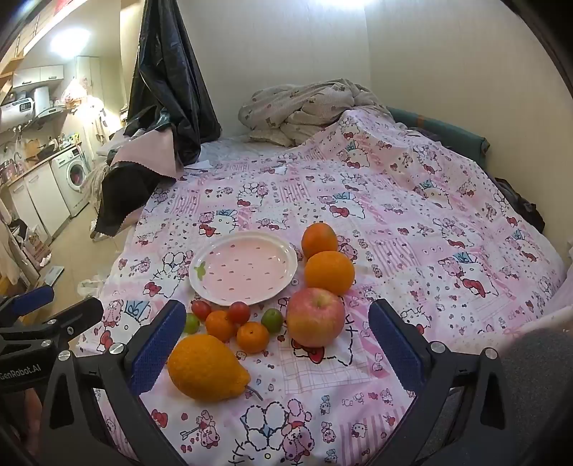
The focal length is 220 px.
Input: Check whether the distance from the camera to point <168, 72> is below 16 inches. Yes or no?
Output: No
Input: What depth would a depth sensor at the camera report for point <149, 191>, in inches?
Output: About 24.2 inches
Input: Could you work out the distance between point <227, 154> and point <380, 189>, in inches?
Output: About 32.2 inches
